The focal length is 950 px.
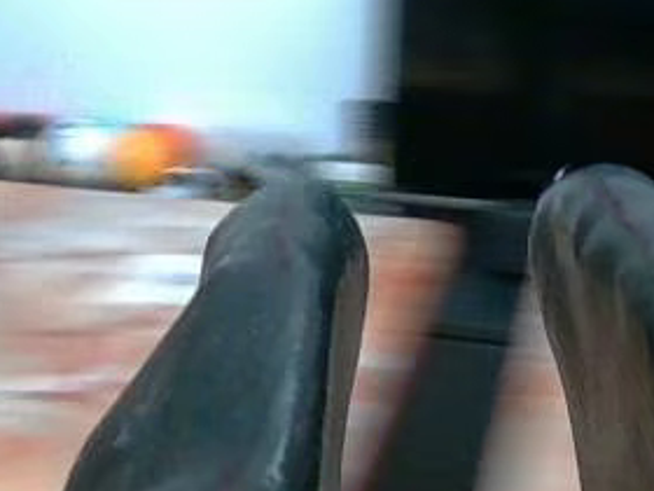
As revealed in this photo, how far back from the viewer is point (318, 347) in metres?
0.066

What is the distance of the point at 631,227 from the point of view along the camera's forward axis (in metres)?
0.079

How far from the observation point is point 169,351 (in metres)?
0.067

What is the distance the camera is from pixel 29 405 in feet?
1.594

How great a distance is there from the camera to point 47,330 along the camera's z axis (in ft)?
1.904

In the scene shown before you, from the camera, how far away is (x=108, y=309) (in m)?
0.621
